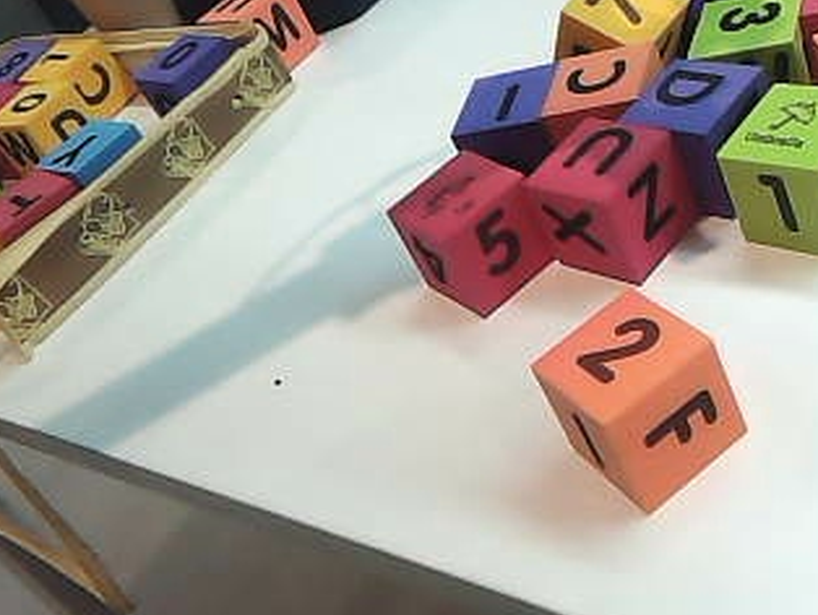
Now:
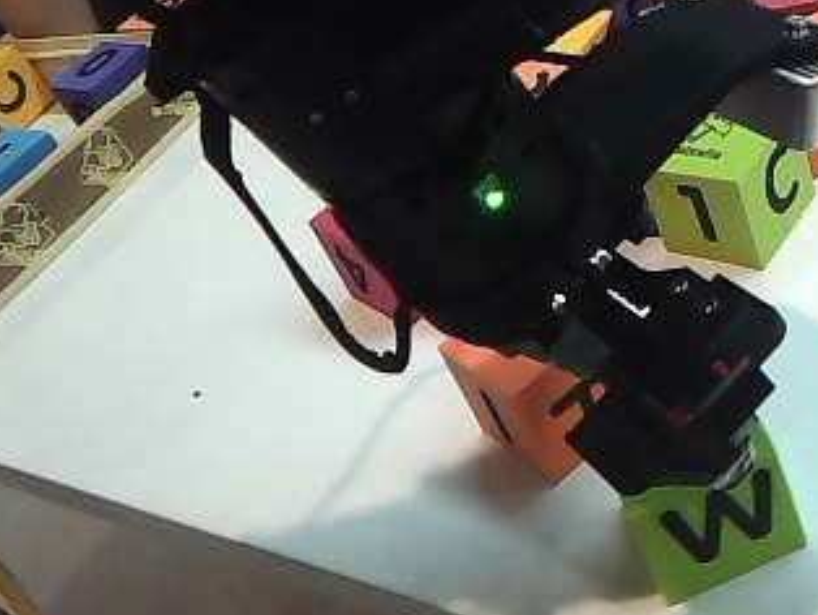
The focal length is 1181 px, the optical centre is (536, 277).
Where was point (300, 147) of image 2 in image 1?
moved
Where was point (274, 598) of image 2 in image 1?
[348, 583]
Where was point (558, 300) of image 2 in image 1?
moved
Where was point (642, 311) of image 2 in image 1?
moved
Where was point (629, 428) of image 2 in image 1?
moved
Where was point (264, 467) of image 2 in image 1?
[343, 455]
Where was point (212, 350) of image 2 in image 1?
[291, 339]
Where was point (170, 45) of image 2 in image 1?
moved
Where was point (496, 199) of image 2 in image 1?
moved
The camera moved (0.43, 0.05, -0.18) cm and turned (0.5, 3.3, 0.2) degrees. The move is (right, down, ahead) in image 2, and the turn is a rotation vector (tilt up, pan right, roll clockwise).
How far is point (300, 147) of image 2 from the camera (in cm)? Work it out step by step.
Same point in image 1: it moved, so can't triangulate
Depth by eye ≈ 26.0 cm
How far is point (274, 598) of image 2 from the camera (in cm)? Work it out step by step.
Same point in image 1: (348, 583)
Lens distortion: small
Corrected for the turn = (348, 583) rotated by (-0.5, -3.3, -0.2) degrees = (278, 598)
Parallax in x = 278 - 274 = 4 px, too small to triangulate
Depth by eye ≈ 146.7 cm
